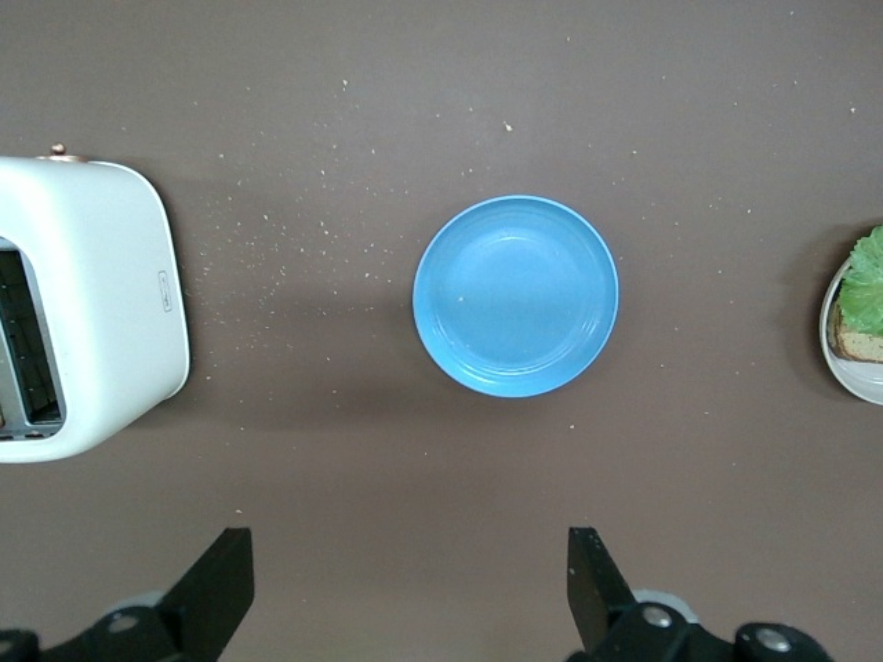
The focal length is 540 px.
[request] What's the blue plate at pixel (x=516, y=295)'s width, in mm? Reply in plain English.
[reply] The blue plate at pixel (x=516, y=295) is approximately 199 mm in width.
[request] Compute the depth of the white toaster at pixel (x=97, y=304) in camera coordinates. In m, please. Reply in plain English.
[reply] In this image, the depth of the white toaster at pixel (x=97, y=304) is roughly 0.390 m.
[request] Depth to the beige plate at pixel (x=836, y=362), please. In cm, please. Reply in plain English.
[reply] The beige plate at pixel (x=836, y=362) lies at roughly 54.7 cm from the camera.
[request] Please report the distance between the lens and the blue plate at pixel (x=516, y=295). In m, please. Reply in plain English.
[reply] Relative to the camera, the blue plate at pixel (x=516, y=295) sits at a depth of 0.530 m.
